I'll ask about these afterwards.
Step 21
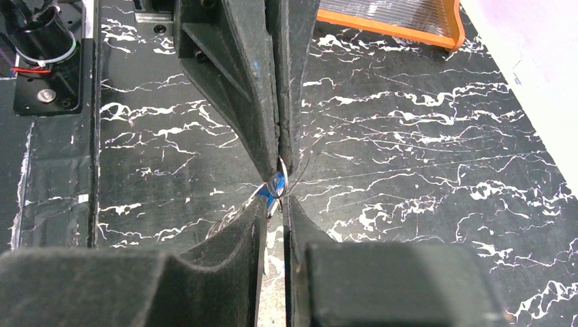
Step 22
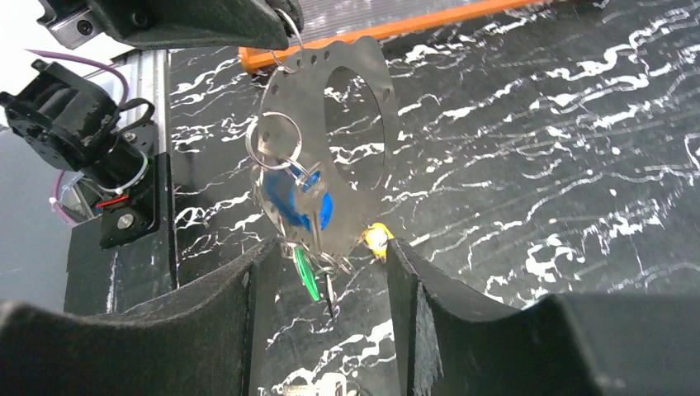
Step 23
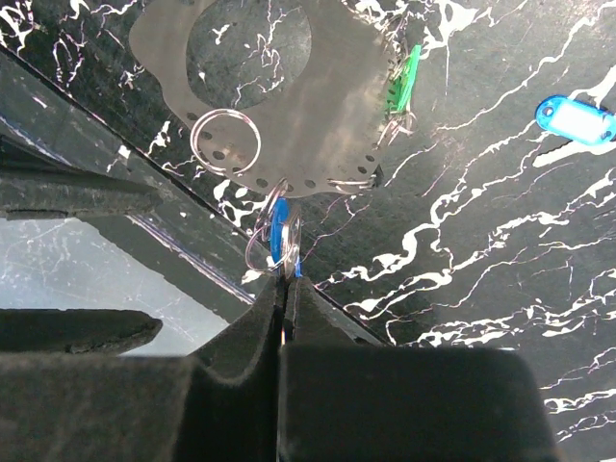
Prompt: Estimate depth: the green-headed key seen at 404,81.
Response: Close to 27.3 centimetres.

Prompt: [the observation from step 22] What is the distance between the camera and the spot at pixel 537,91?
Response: Close to 39.4 centimetres.

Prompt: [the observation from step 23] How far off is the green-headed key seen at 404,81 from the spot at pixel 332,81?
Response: Around 4.8 centimetres.

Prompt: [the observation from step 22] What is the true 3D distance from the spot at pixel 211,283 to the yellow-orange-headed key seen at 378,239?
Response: Just about 24.7 centimetres.

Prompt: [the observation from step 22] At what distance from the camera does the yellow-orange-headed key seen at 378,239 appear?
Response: About 33.2 centimetres.

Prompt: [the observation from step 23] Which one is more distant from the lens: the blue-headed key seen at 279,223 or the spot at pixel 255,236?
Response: The spot at pixel 255,236, it's more distant.

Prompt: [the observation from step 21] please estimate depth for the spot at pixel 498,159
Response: 48.0 centimetres, roughly.

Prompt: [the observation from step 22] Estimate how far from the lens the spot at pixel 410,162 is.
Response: 37.8 centimetres, roughly.

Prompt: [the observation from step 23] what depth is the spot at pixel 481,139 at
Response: The depth is 28.4 centimetres.

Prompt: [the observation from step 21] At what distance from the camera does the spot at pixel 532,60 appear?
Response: Looks like 54.2 centimetres.

